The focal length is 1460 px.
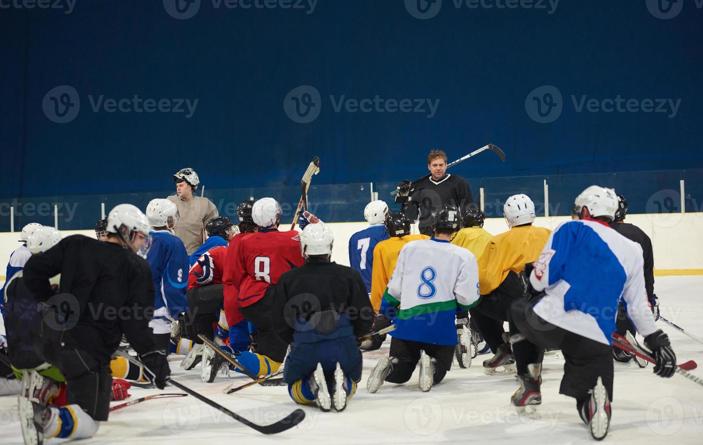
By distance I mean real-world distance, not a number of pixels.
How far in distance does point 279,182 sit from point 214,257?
1851 centimetres

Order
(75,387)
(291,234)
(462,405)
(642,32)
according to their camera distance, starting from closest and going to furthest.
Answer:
(75,387)
(462,405)
(291,234)
(642,32)

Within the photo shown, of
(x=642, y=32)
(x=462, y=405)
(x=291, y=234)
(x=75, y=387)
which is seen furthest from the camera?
(x=642, y=32)

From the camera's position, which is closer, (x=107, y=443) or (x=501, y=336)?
(x=107, y=443)

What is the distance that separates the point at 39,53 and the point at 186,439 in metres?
24.7

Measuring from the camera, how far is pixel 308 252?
6953 millimetres

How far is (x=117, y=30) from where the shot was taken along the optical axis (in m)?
29.3

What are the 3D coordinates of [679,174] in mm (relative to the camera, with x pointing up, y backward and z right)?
(637, -19187, 4324)

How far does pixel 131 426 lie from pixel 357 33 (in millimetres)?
21891

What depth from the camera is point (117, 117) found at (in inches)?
1153

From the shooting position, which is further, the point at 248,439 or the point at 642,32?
the point at 642,32

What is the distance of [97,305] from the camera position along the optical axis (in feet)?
18.5

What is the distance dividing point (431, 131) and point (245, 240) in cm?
1894

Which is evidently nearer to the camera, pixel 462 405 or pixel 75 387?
pixel 75 387

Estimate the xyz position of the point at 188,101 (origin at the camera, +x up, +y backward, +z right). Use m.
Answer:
(2.41, -28.97, -3.25)

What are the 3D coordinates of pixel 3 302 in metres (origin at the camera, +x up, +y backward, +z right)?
(-0.40, -7.30, -1.75)

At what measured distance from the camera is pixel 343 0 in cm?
2773

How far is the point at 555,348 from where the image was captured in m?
6.09

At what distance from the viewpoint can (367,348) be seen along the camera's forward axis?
35.2 feet

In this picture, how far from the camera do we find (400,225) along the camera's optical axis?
9.06 m

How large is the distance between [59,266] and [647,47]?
20941mm

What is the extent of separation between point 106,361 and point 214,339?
3.99 meters

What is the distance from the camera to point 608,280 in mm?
5676
